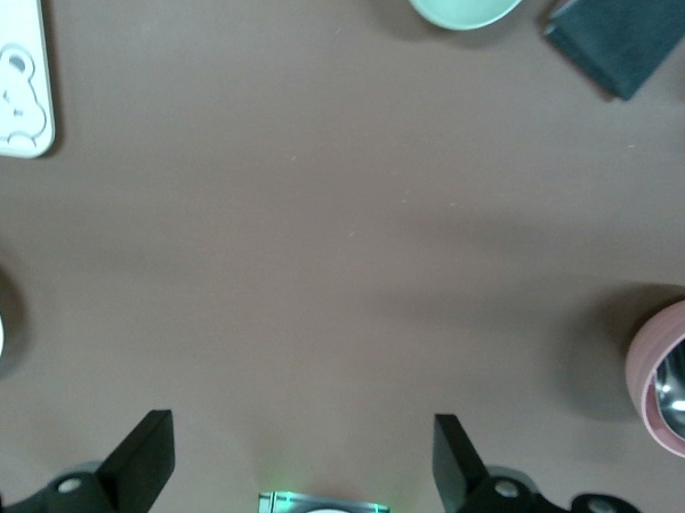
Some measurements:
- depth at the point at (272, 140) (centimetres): 47.5
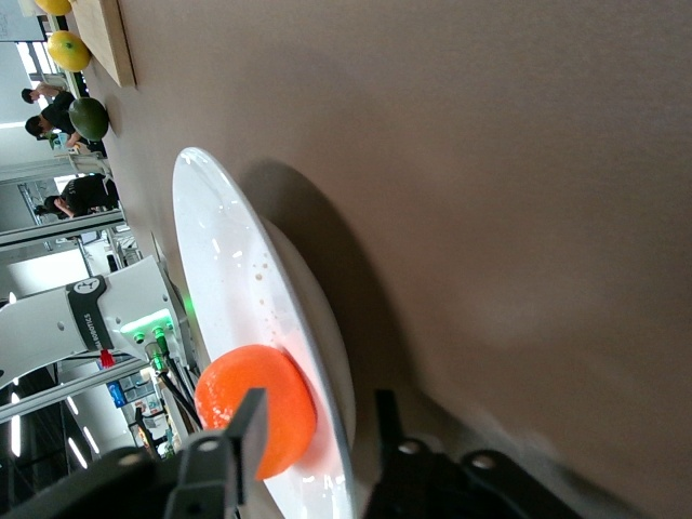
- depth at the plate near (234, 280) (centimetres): 27.1
